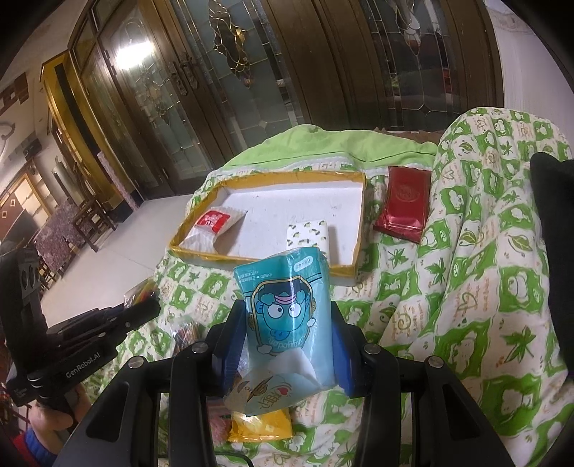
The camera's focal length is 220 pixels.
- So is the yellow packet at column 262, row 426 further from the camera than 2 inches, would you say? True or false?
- True.
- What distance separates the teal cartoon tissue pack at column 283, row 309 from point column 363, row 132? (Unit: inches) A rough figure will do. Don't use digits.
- Eighteen inches.
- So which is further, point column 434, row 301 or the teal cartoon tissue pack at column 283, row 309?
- Point column 434, row 301.
